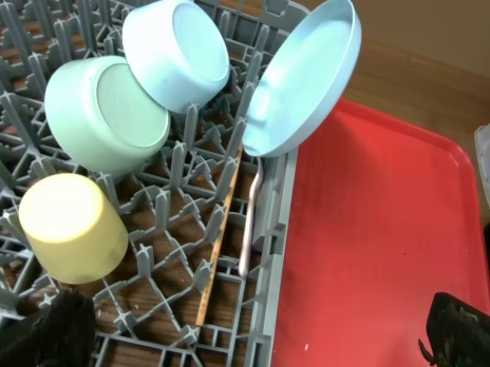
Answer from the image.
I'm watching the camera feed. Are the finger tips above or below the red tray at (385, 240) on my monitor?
below
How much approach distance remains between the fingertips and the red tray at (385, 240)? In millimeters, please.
301
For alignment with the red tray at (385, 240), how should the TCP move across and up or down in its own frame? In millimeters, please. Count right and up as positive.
162, -183
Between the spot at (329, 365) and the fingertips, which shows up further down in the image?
the spot at (329, 365)
